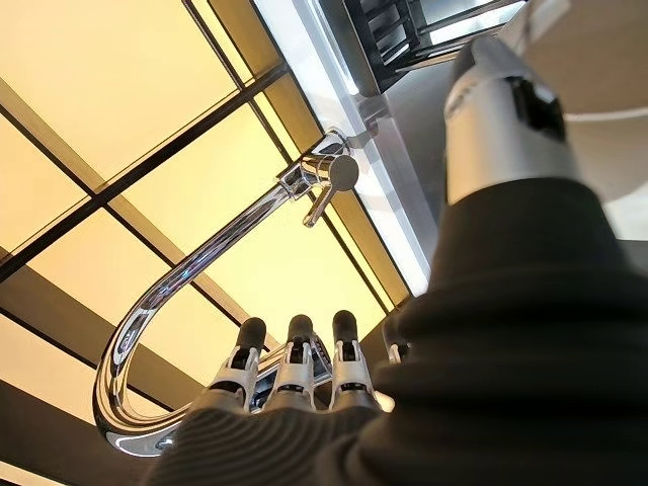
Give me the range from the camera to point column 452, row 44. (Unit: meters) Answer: It's 0.333 metres away.
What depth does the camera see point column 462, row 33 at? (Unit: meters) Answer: That's 0.327 metres.
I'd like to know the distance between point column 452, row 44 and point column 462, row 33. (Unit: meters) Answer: ~0.012 metres
